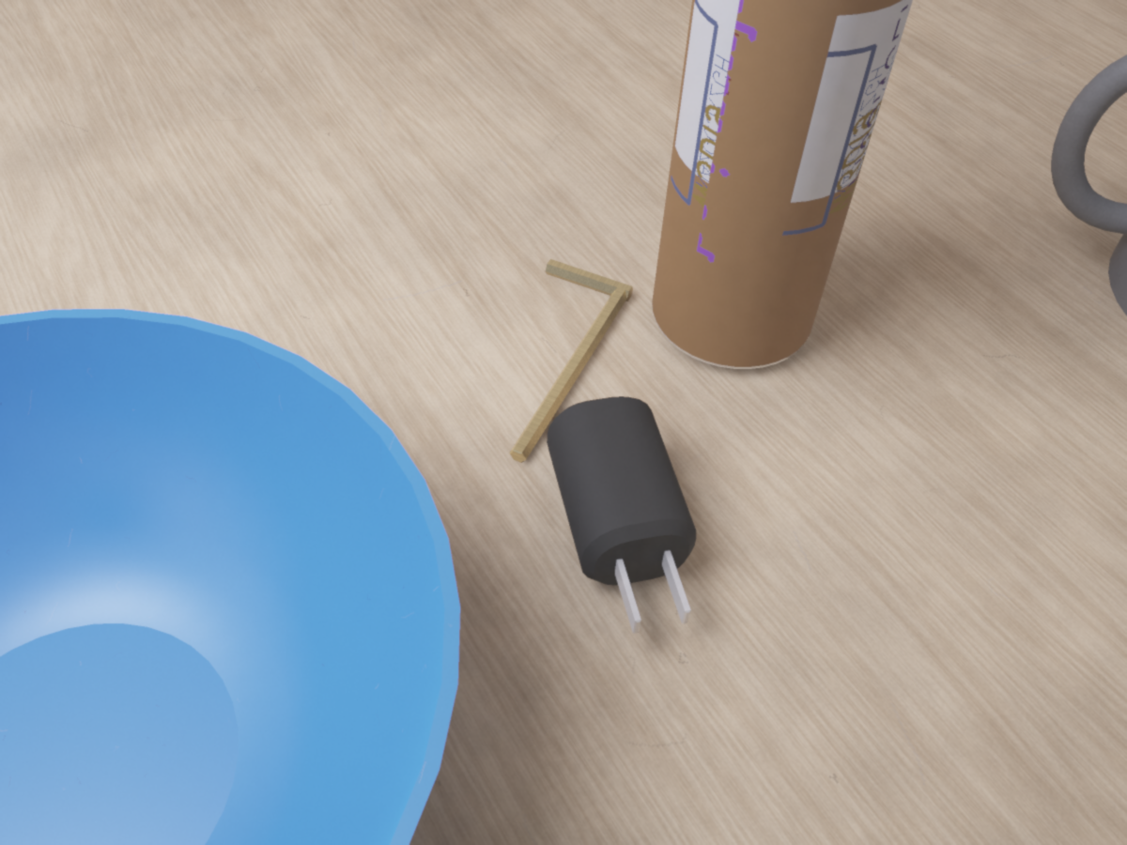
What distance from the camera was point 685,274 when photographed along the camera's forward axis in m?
0.30

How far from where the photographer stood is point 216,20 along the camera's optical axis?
1.479 ft

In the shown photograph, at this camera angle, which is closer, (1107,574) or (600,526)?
(600,526)

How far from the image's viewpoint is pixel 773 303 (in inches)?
11.71

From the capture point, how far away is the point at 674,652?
0.26m

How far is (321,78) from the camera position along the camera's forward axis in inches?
16.67

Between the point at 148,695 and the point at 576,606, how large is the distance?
10.7 cm

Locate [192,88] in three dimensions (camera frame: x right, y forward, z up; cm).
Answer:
(-15.2, 41.6, 13.7)

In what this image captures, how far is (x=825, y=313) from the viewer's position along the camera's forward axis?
13.45 inches

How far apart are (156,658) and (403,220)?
18.1 cm

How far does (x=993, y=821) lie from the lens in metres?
0.23

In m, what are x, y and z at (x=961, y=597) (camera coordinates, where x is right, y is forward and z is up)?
(0.107, 0.272, -0.047)

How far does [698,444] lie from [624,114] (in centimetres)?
17.3

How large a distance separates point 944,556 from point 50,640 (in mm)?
236

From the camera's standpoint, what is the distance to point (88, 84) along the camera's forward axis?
0.41 m

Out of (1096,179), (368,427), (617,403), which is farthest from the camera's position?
(1096,179)

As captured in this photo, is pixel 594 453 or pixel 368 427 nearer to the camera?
pixel 368 427
